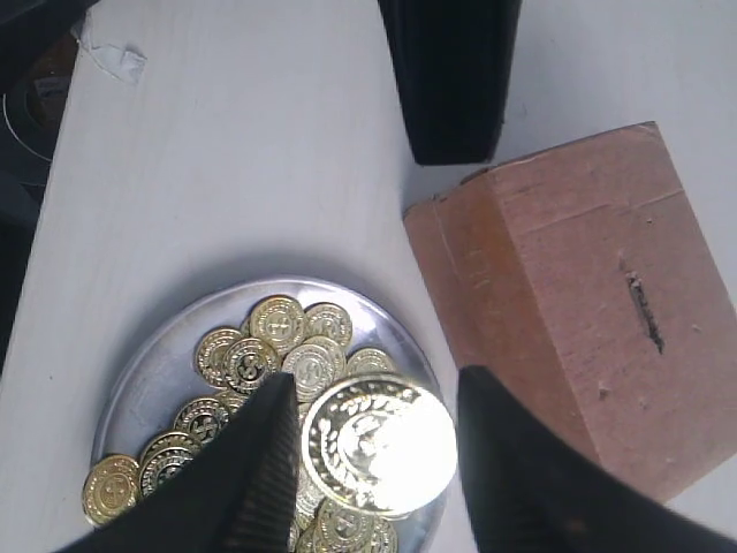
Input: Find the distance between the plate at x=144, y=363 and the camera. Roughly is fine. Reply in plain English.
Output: The photo places the plate at x=144, y=363 at a depth of 31 cm.
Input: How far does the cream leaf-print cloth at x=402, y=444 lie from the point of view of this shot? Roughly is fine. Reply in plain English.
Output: This image doesn't seem to have a cream leaf-print cloth in it.
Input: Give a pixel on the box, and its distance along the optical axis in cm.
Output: x=518, y=278, 30 cm
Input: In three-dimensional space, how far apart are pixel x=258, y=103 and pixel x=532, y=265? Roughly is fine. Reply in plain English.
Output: The distance separating pixel x=258, y=103 and pixel x=532, y=265 is roughly 20 cm.
